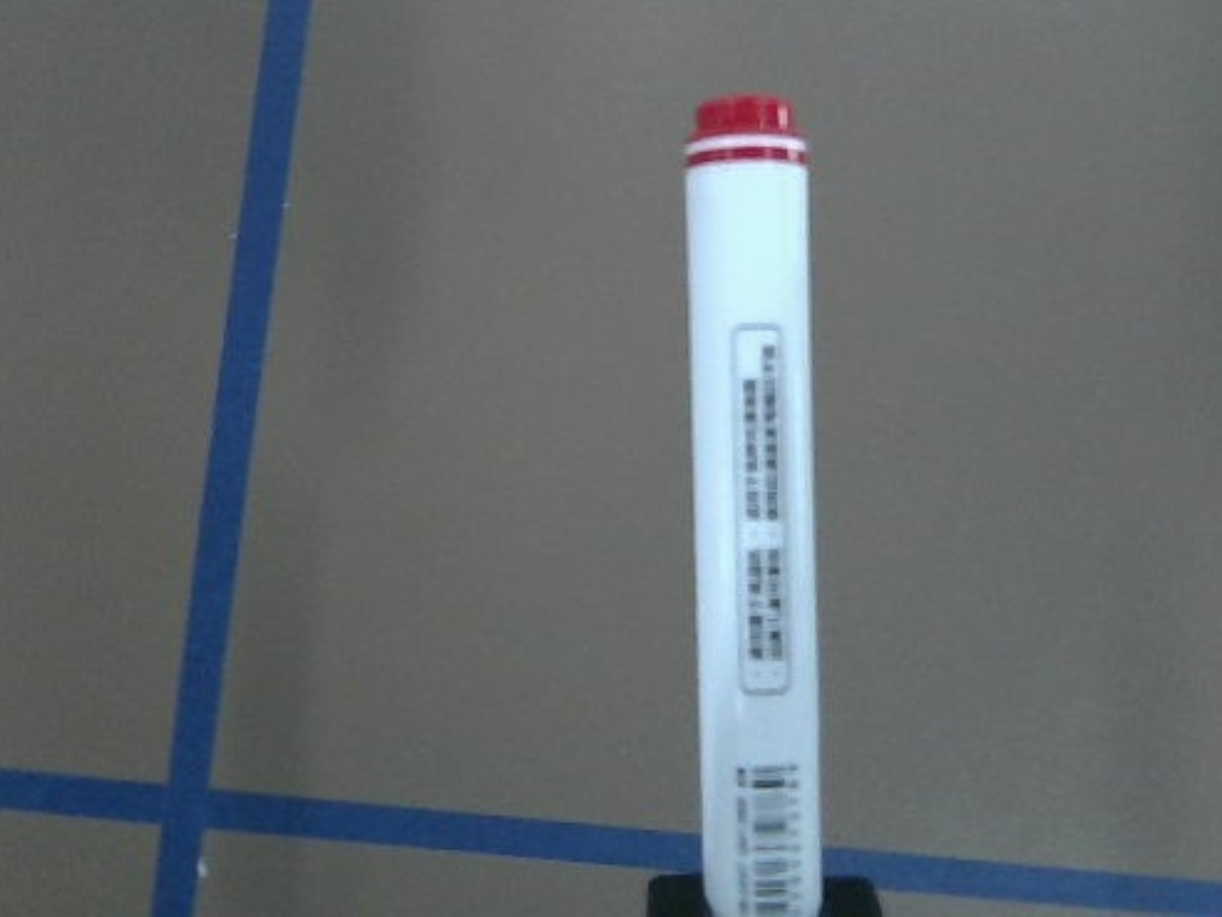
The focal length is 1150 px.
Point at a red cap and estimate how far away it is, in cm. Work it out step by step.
Position in the image: (736, 127)
Edge pixels: (695, 130), (795, 128)
Size in the image = sqrt((795 - 695)^2 + (130 - 128)^2) = 100 px
Real size ≈ 1.2 cm
Distance from the camera = focal length * real size / size in the image = 1150 * 1.2 / 100 = 13.8 cm
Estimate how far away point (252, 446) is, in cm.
28.1
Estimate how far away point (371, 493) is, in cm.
28.5
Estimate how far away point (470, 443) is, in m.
0.29
